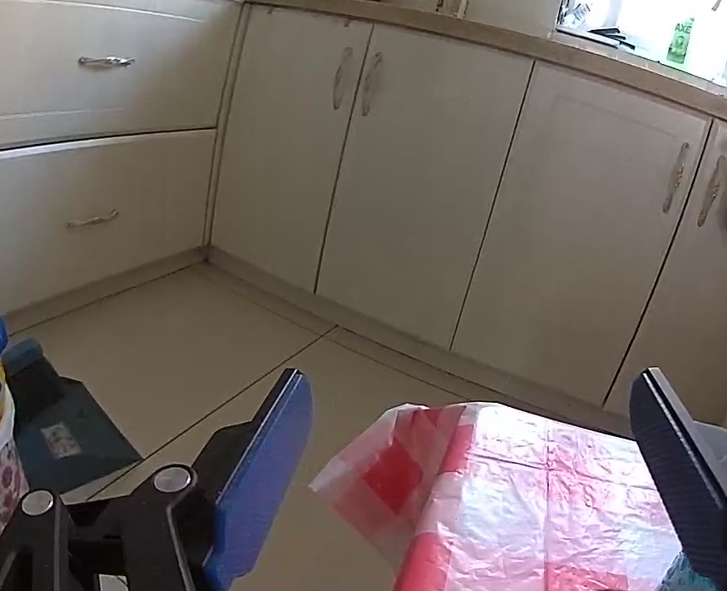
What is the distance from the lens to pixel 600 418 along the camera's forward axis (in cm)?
105.8

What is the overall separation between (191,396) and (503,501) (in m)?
0.80

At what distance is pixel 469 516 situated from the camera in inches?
11.36

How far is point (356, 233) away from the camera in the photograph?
47.01 inches

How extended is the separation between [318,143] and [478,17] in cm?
69.3

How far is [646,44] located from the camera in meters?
1.23

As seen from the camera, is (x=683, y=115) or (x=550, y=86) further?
(x=550, y=86)

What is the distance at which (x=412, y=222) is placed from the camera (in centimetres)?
112.0

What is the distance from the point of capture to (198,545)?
0.07 metres

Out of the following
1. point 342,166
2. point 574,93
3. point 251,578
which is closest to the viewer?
point 251,578

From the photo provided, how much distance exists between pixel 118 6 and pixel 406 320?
95.5 centimetres

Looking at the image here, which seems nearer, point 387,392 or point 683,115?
point 683,115

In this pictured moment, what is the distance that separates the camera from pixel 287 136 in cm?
120.1

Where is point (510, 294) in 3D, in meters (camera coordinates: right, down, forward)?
(0.312, -0.001, 1.064)

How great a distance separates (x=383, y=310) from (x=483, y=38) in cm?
66.0

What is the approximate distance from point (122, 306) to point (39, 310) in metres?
0.23

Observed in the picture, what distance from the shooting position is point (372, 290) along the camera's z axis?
1226 millimetres

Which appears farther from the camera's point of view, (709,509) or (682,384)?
(682,384)

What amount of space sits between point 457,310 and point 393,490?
0.75 metres

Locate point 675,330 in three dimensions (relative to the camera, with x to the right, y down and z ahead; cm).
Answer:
(63.0, 8.4, 90.7)

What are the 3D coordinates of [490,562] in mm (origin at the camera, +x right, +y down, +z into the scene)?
(64, 153, 257)

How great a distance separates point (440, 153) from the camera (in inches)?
40.92

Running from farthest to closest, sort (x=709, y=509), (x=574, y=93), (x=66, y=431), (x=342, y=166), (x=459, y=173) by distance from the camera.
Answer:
(x=342, y=166) → (x=459, y=173) → (x=574, y=93) → (x=66, y=431) → (x=709, y=509)
